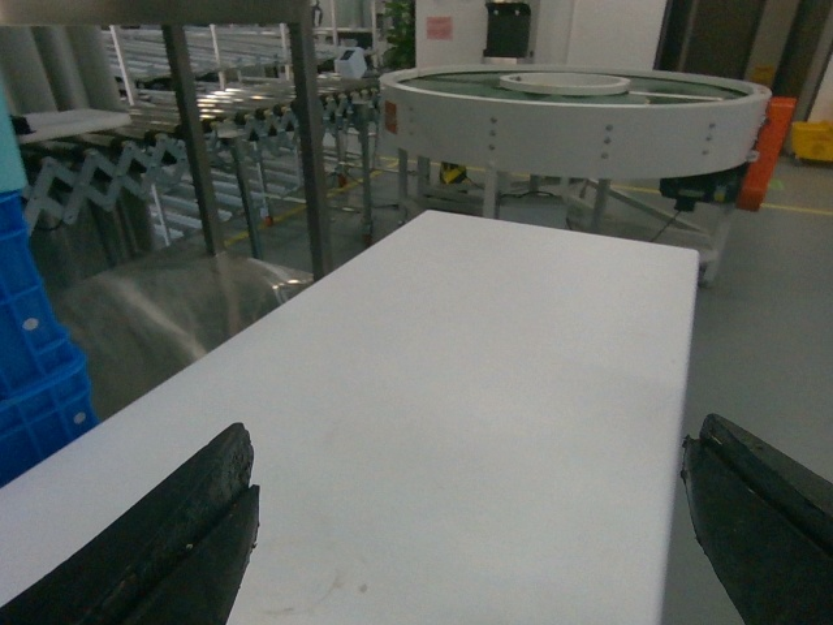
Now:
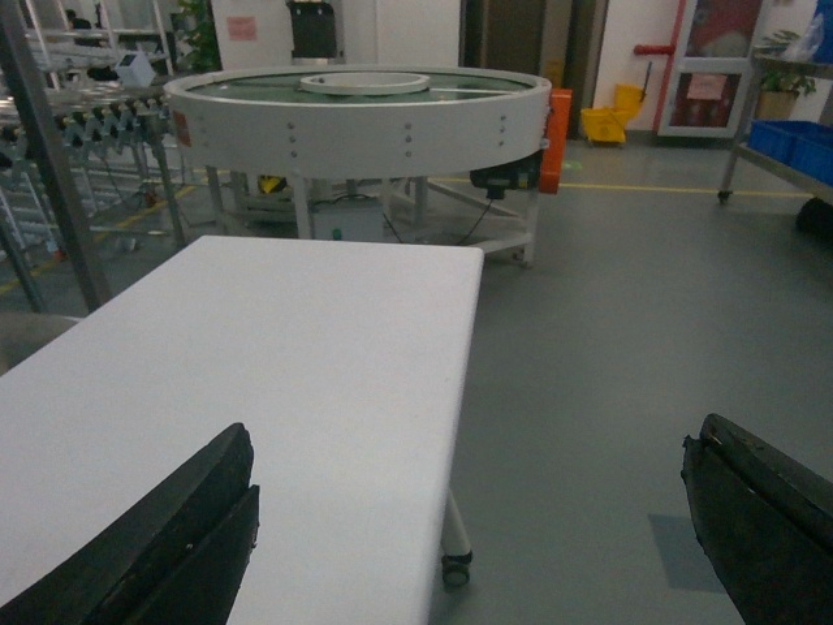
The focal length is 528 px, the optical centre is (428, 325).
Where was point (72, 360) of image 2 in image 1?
[337, 296]
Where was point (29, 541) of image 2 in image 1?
[333, 421]
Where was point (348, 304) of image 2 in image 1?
[567, 284]
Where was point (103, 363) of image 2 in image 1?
[362, 302]
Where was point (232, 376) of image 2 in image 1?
[470, 329]
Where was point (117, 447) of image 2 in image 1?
[385, 367]
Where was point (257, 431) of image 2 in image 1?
[498, 376]
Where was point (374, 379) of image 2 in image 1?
[600, 351]
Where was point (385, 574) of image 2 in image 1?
[632, 510]
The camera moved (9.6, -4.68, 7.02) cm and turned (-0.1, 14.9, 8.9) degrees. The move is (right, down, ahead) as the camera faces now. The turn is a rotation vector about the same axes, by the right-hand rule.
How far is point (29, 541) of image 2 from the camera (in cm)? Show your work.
Same point in image 1: (333, 421)
Lens distortion: small
Without the rotation = (333, 421) rotated by (0.1, -14.9, -8.9) degrees = (199, 454)
Parallax in x = 199 − 29 = 170 px
Pixels from centre = 199 − 428 = -229 px
Depth = (focal length × move right − pixels from centre × move ahead) ÷ parallax = (528 × 9.6 − (-229) × 7.02) ÷ 170 = (5068.8 − (-1607.58)) ÷ 170 = 6676.38 ÷ 170 = 39.3 cm
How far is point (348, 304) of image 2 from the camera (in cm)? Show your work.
Same point in image 1: (567, 284)
Lens distortion: small
Without the rotation = (567, 284) rotated by (0.1, -14.9, -8.9) degrees = (419, 274)
Parallax in x = 419 − 348 = 71 px
Pixels from centre = 419 − 428 = -9 px
Depth = (focal length × move right − pixels from centre × move ahead) ÷ parallax = (528 × 9.6 − (-9) × 7.02) ÷ 71 = (5068.8 − (-63.18)) ÷ 71 = 5131.98 ÷ 71 = 72.3 cm
